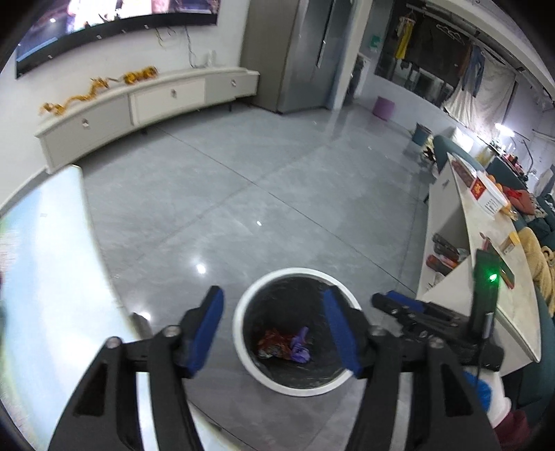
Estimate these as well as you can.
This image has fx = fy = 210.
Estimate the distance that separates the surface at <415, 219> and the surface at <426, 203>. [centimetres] Around 34 centimeters
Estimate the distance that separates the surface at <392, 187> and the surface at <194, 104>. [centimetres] Around 155 centimeters
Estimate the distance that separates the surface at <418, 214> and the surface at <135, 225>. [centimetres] Around 152 centimeters
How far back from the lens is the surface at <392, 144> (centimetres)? Around 197 centimeters
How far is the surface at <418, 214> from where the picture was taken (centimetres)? Around 112 centimeters
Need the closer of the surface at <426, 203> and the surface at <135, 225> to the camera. The surface at <135, 225>
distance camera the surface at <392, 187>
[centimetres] Around 127 centimeters
